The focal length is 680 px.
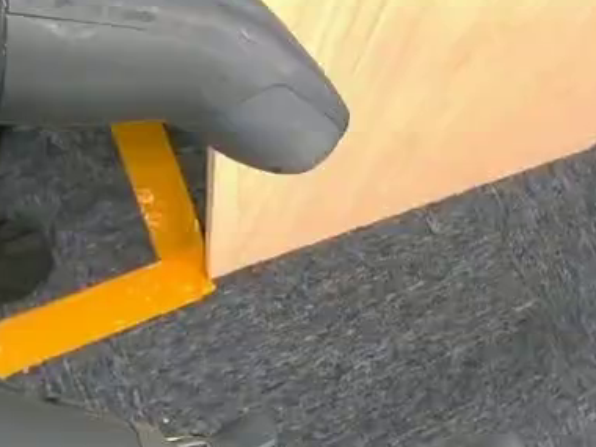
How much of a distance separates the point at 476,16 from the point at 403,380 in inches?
20.81

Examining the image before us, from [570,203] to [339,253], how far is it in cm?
33.2

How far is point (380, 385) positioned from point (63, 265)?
40.9 cm

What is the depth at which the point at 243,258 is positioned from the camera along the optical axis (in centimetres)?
79.9

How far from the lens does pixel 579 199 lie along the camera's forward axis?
0.919 meters

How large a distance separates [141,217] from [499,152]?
1.429 feet

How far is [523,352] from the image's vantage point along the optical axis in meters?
0.856

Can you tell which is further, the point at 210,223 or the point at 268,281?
the point at 268,281

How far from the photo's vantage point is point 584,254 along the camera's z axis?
35.37 inches

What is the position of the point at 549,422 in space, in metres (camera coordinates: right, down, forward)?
(0.325, 0.257, 0.834)

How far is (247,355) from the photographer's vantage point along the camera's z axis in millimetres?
823

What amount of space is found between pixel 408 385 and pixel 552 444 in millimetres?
205

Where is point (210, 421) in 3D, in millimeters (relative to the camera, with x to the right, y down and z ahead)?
(-103, 235, 798)

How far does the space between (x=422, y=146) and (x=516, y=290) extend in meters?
0.335

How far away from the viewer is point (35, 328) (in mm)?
806

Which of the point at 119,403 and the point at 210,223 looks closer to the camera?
the point at 210,223

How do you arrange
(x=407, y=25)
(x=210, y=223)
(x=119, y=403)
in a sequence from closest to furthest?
(x=407, y=25) → (x=210, y=223) → (x=119, y=403)

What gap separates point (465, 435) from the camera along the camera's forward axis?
0.821m

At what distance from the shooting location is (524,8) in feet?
1.401

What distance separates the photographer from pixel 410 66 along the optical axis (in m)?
0.450

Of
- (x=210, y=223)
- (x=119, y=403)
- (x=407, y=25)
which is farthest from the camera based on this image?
(x=119, y=403)

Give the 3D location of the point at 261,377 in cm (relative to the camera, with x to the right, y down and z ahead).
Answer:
(-4.4, 18.7, 81.7)

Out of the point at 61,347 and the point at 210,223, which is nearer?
the point at 210,223
